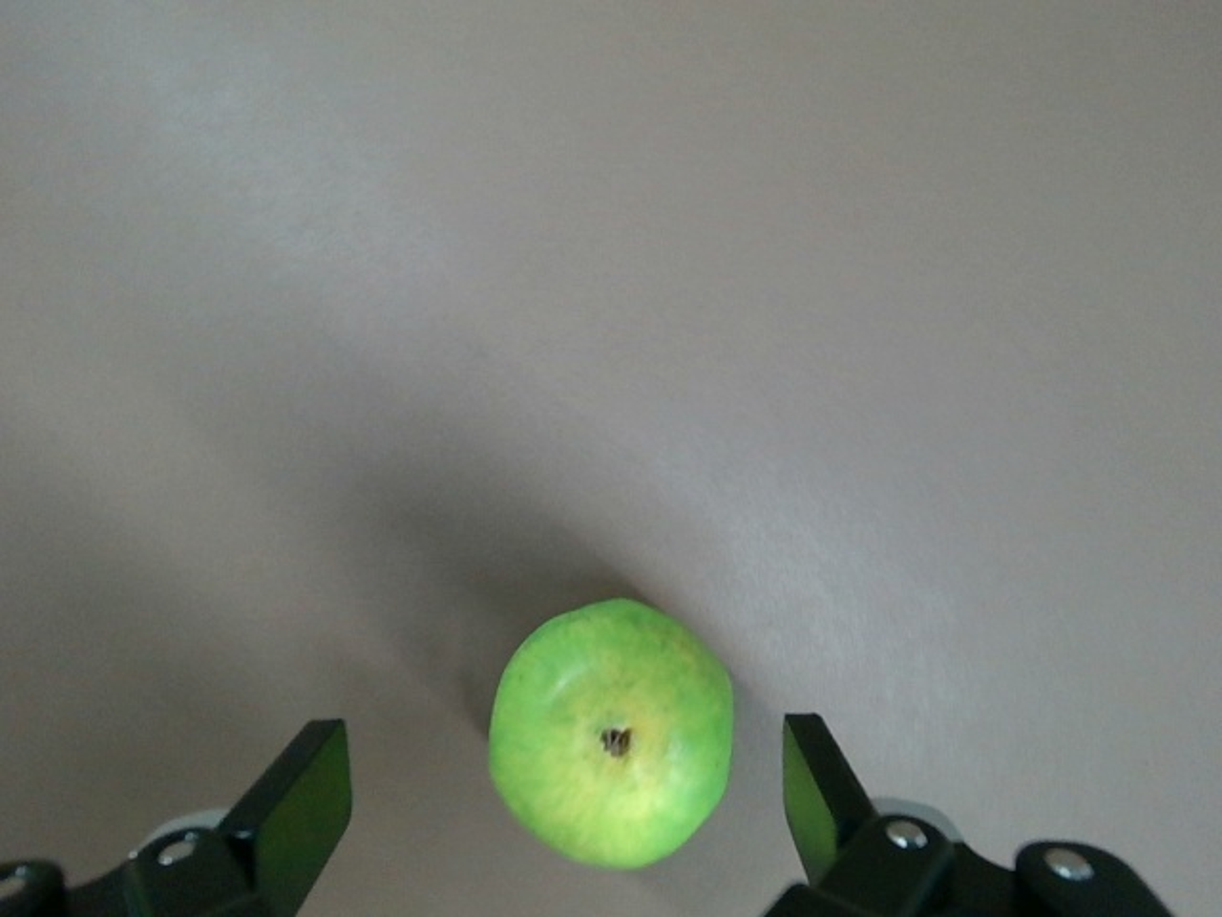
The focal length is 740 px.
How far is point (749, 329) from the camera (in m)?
0.282
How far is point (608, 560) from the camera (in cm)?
27.6
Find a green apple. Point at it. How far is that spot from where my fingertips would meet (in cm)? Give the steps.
Where the fingertips would meet: pixel (566, 730), depth ≈ 16.4 cm
Green apple: pixel (613, 707), depth ≈ 20.3 cm
Ahead = object depth - fingertip depth = 20.3 - 16.4 = 3.9 cm
Right of the fingertips ≈ 1.0 cm
Down from the fingertips ≈ 0.8 cm
Straight-line distance = √(ahead² + right² + down²) = √(3.9² + 1.0² + 0.8²) = 4.1 cm
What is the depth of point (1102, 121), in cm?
28.1
